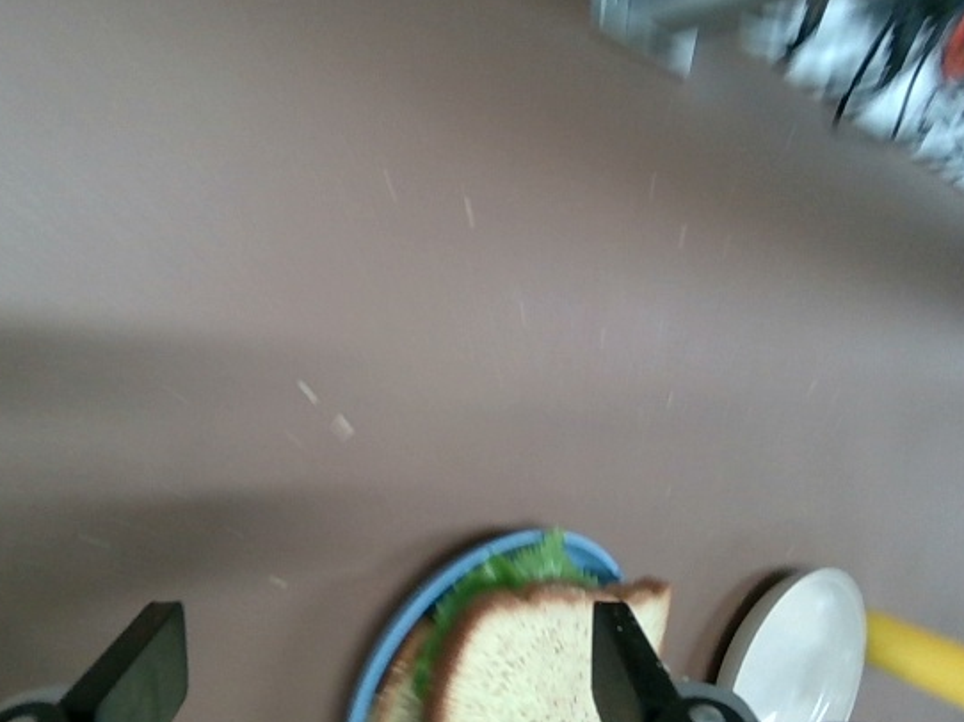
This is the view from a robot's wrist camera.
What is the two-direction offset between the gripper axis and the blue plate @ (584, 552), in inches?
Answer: right by 3.5 inches; down by 2.4 inches
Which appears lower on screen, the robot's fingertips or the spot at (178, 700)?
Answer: the spot at (178, 700)
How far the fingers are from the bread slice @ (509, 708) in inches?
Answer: 7.3 inches
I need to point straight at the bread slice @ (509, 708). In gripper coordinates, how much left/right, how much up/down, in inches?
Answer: right by 1.7 inches; down by 4.4 inches
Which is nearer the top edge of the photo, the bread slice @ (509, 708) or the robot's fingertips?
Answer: the robot's fingertips
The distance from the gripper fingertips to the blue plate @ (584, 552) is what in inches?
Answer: 8.9 inches
